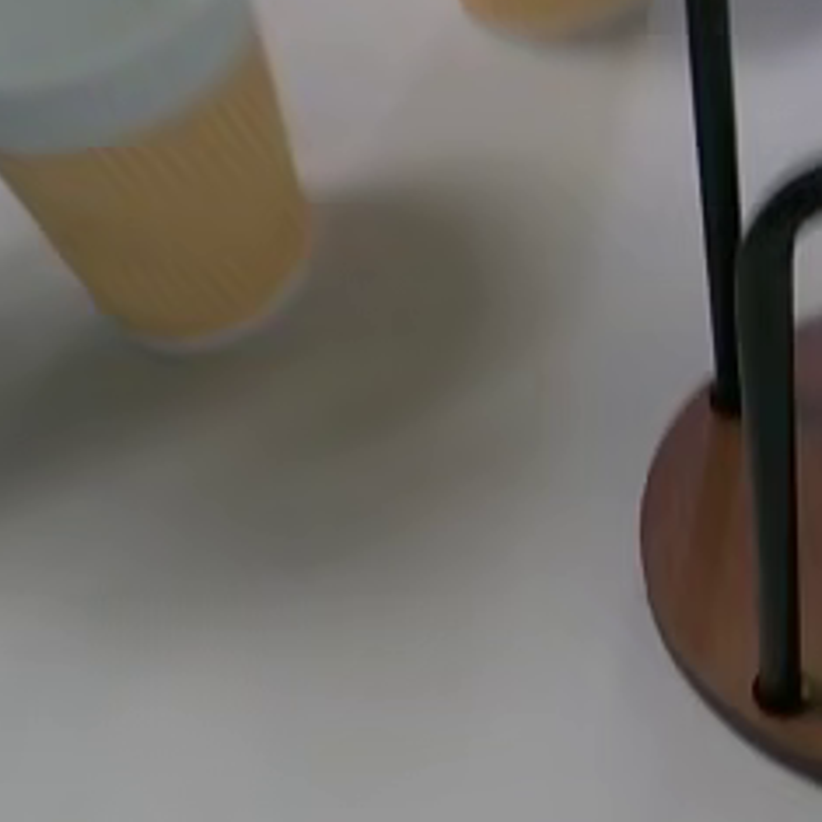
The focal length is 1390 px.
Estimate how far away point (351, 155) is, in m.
0.359
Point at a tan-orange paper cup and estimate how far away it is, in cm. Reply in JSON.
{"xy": [113, 145], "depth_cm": 28.1}
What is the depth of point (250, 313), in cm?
33.0
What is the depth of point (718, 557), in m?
0.254
